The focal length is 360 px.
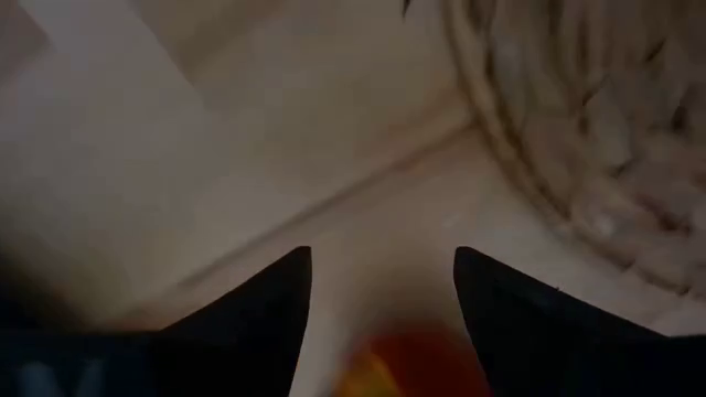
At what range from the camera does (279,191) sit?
13.5 cm

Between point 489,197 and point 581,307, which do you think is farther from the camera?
point 489,197

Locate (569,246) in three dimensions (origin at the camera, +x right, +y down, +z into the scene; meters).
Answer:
(0.091, 0.019, 0.151)

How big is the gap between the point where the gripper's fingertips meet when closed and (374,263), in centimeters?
4.3

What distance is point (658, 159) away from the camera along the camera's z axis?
4.88 inches

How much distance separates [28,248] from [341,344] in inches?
5.32

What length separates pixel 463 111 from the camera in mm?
127

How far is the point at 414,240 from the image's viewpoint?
0.15m

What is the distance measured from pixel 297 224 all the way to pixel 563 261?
0.12 m

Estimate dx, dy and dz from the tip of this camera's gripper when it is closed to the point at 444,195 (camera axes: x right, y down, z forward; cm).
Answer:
(2.5, -2.2, 3.1)

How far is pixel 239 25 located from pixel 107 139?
2.39 inches

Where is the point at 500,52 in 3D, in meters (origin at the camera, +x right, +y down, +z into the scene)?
(0.046, -0.048, 0.113)

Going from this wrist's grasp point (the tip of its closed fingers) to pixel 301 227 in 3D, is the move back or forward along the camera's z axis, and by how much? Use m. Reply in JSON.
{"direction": "forward", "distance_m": 0.033}

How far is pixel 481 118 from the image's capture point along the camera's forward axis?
0.414 feet

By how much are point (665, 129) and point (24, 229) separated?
0.768ft

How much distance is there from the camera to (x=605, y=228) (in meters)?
0.14

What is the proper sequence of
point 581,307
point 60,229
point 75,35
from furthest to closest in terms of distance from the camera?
point 60,229 > point 75,35 > point 581,307

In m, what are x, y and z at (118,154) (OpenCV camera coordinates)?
(-0.083, -0.017, 0.124)

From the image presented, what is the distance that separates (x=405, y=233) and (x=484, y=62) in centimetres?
7.0

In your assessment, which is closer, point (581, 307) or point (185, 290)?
point (581, 307)

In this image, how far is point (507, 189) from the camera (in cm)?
14.1

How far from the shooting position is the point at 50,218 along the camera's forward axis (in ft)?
0.44

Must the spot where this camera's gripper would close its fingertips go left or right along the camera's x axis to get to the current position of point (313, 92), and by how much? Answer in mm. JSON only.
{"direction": "left", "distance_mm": 24}

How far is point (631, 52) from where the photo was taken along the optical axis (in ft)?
0.36

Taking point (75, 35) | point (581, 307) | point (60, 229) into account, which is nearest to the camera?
point (581, 307)

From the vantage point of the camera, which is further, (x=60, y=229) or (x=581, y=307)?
(x=60, y=229)
